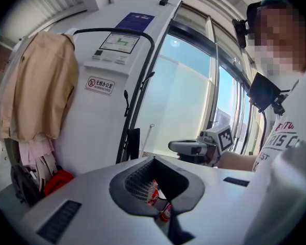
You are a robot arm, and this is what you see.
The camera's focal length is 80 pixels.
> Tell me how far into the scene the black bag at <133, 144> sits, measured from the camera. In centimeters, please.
34.8
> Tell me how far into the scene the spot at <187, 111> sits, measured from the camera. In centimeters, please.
99.2
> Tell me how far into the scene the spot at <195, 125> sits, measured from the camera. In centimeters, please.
102.8
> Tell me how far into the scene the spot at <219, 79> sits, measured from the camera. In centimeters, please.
94.7
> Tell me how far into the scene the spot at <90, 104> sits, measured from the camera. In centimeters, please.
52.1
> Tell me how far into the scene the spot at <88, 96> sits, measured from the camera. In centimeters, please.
51.2
